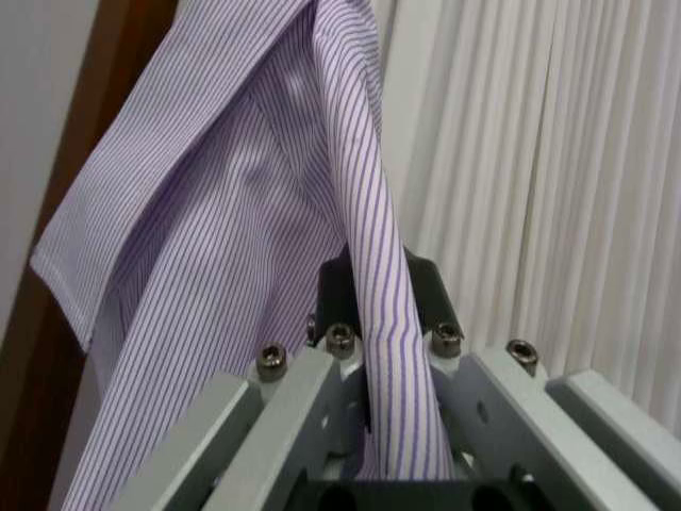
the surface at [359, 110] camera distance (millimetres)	125
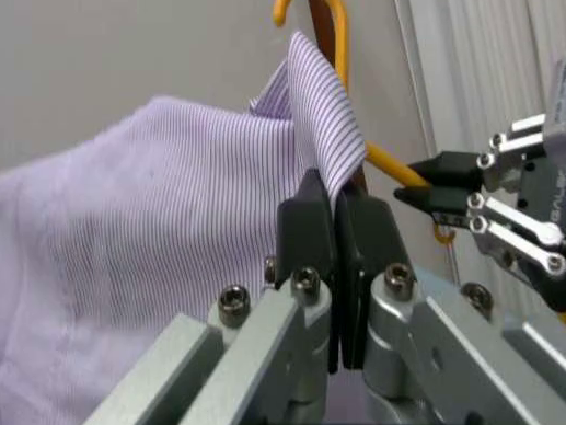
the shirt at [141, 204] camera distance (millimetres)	182
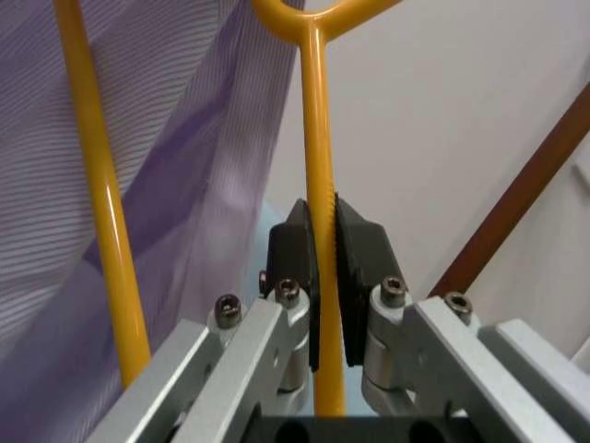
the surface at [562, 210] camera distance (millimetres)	703
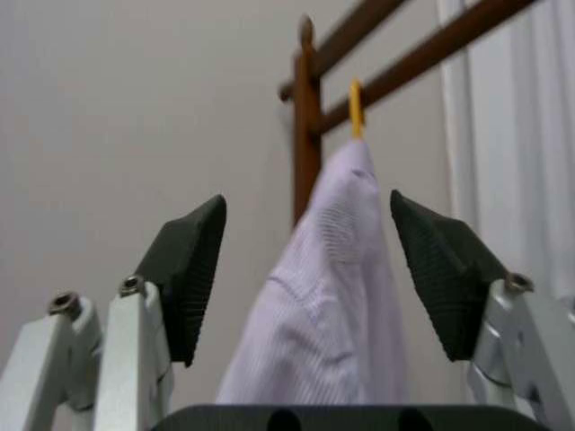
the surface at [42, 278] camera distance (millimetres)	371
